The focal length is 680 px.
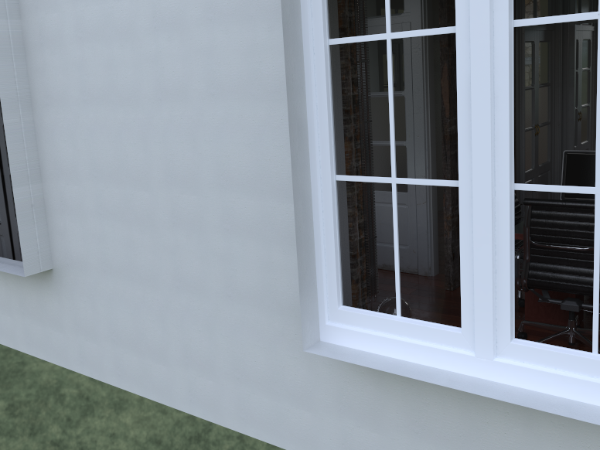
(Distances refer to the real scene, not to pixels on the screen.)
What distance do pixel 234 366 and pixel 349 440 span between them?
0.72m

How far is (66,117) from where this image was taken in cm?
402

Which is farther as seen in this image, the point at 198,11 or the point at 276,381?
the point at 276,381

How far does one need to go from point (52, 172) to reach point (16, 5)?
40.9 inches

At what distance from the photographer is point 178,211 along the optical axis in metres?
3.59

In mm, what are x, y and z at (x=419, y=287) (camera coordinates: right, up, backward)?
(998, -519, -5814)

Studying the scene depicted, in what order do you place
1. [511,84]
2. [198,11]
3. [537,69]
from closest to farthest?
[511,84] → [198,11] → [537,69]

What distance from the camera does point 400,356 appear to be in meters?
2.78

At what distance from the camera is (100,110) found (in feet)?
12.5

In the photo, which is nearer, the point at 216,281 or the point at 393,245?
the point at 216,281

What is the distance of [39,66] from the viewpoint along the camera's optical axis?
13.4 ft

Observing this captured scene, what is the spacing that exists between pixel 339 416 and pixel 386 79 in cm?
350

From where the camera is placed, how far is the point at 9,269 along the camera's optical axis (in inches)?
176

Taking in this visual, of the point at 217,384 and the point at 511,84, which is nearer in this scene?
the point at 511,84

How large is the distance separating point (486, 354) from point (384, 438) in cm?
78

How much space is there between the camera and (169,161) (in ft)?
11.7

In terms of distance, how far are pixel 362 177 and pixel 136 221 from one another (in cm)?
159

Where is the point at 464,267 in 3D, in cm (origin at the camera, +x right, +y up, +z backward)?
(60, -15, -255)

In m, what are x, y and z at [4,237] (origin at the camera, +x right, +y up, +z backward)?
(-2.58, -0.11, -5.87)

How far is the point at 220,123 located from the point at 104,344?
5.86 feet

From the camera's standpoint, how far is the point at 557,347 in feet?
7.95

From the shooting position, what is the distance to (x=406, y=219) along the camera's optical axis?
241 inches

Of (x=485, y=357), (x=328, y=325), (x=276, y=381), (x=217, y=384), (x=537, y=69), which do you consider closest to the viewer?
(x=485, y=357)
